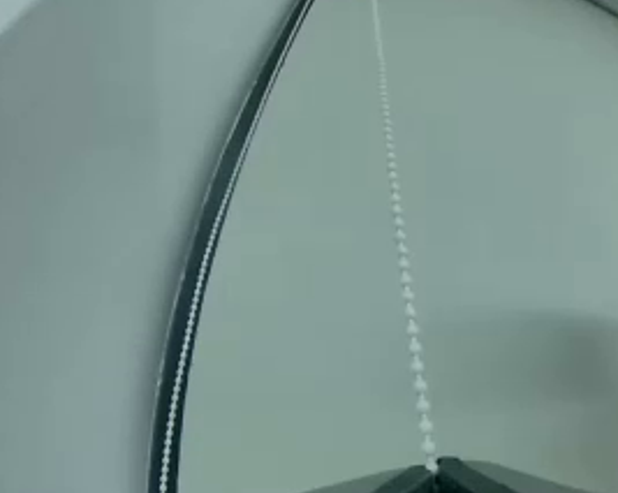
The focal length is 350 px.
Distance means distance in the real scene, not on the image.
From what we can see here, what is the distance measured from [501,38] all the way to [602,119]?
0.749 feet

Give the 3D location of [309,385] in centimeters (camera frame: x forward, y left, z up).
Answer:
(23.6, 0.3, -9.6)

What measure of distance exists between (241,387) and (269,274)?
0.285 ft

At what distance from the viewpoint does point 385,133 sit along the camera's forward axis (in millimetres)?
358

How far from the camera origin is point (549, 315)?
0.260 meters

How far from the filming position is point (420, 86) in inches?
15.99

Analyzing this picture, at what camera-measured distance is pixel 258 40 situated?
0.401 meters

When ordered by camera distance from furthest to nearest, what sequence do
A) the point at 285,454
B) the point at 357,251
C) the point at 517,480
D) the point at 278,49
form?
the point at 278,49 → the point at 357,251 → the point at 285,454 → the point at 517,480

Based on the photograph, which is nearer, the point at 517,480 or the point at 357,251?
the point at 517,480

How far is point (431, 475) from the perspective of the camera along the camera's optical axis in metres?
0.083

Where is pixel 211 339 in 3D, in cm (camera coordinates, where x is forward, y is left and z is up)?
(25.2, 7.1, -6.4)

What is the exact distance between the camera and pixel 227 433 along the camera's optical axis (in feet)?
0.721

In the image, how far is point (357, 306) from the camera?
0.868 feet

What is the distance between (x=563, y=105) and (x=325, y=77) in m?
0.367

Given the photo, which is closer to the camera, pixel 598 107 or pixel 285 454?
pixel 285 454

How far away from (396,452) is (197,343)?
160 millimetres

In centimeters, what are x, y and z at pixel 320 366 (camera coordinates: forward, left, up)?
(24.2, -0.6, -8.5)

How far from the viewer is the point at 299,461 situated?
0.210 meters

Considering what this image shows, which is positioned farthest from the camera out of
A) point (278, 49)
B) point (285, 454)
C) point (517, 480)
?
point (278, 49)

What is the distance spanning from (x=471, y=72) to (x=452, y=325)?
1.240 ft

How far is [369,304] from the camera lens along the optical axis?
265mm

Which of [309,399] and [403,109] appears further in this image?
[403,109]

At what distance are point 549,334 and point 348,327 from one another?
0.602 ft
